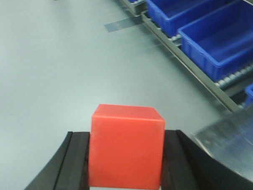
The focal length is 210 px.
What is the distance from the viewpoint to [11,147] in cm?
113.0

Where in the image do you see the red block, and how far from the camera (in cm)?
[126,152], 9.0 cm

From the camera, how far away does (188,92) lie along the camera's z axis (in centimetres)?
129.2

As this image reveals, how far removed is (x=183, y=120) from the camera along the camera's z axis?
142.2 centimetres

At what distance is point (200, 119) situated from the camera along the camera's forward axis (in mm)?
1585

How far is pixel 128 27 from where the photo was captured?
1890mm

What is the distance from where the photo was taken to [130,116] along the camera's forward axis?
0.310ft

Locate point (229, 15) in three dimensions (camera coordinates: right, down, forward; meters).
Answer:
(0.808, -0.625, 1.643)

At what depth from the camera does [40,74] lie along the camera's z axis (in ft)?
4.381

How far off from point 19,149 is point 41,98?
30.6 cm

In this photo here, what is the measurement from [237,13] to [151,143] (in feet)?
6.382

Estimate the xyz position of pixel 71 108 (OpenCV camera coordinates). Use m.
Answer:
(-0.344, 0.084, 1.294)

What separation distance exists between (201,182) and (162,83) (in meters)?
1.176

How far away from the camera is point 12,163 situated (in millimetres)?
1124

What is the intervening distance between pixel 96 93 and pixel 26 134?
46.2 centimetres

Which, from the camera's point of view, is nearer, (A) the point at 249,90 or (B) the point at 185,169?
(B) the point at 185,169

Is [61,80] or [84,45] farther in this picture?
[84,45]

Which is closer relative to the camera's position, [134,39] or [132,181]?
[132,181]
